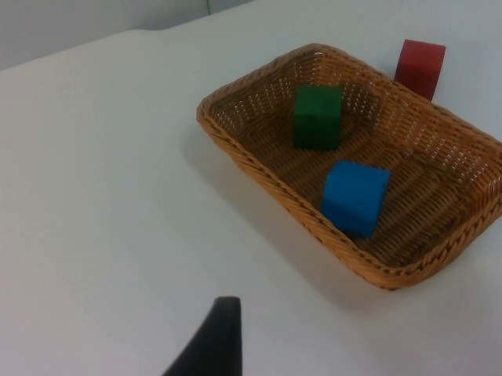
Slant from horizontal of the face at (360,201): 54 degrees
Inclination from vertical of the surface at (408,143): 20 degrees
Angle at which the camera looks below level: 49 degrees
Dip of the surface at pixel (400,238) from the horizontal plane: 1 degree
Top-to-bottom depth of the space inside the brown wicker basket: 55 mm
